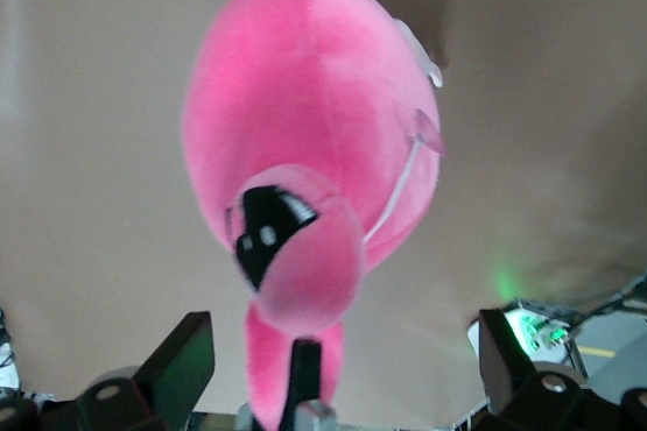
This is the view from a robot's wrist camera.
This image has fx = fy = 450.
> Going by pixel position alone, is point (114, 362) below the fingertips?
Yes.
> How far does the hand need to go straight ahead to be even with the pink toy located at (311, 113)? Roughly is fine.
About 11 centimeters, forward only.
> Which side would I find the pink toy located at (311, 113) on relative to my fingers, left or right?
Hmm, left.
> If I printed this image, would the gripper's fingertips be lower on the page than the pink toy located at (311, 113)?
Yes.
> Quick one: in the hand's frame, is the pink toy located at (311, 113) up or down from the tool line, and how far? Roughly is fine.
Move the gripper 7 centimeters up.
